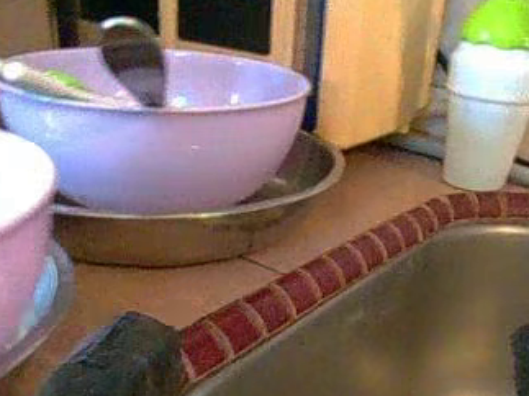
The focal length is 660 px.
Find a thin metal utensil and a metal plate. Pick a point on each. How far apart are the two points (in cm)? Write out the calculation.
Thin metal utensil: pixel (130, 49), depth: about 19.6 cm
Metal plate: pixel (102, 238), depth: about 24.9 cm
Offset in the image plane: about 5.7 cm
Depth offset = 24.9 - 19.6 = 5.3 cm
Total distance = sqrt(offset in the image plane^2 + depth offset^2) = sqrt(5.7^2 + 5.3^2) = 7.8 cm
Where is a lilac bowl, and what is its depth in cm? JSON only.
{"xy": [200, 153], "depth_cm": 25.5}
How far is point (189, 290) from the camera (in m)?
0.26
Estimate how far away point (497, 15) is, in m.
0.35
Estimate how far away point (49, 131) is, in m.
0.25
